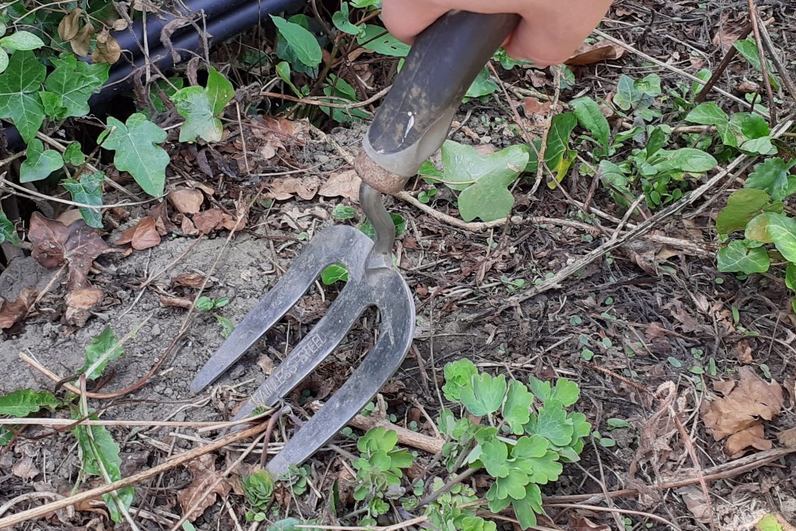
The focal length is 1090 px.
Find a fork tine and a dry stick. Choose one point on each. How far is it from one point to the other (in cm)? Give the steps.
Fork tine: at (364, 375), depth ≈ 43.9 cm
Dry stick: at (753, 18), depth ≈ 53.6 cm
Gap across the image ≈ 24.9 cm
Depth gap = 53.6 - 43.9 = 9.7 cm
Total distance = sqrt(gap across the image^2 + depth gap^2) = sqrt(24.9^2 + 9.7^2) = 26.7 cm
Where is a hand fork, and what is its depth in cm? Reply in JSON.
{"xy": [357, 250], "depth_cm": 46.3}
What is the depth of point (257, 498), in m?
0.421
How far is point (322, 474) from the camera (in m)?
0.431
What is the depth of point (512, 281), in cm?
50.1
